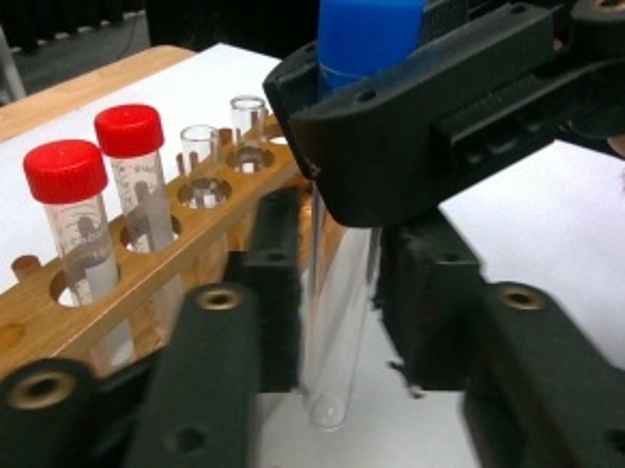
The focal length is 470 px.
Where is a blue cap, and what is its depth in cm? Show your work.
Pixel: (370, 18)
Endpoints: (318, 37), (417, 37)
Size in the image = 417 - 318 = 99 px
Real size ≈ 1.5 cm
Depth = focal length * real size / size in the image = 470 * 1.5 / 99 = 7.1 cm
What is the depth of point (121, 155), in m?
0.148
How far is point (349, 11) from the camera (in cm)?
6.8
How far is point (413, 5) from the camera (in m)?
0.068
